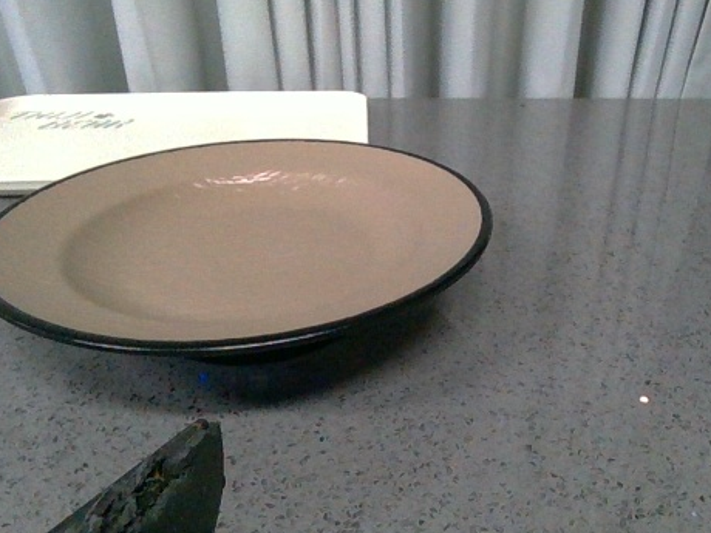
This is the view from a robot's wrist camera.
Given pixel (680,78) and pixel (218,258), return the one closer to the camera. Answer: pixel (218,258)
what depth is pixel (87,285) at
[millimetres] No need to be exact. Number only. Answer: 282
Distance of pixel (486,348) from the lens? [millimetres] No need to be exact. Number only. Answer: 268
Find the distance between pixel (609,414) and the camera. [millimetres] No need to be exact. Number only. Answer: 224
How far is pixel (237,189) from pixel (680,78)? [millimetres] No need to be exact. Number only. Answer: 557
Does pixel (127,268) lie farther from the camera than pixel (237,189)? Answer: no
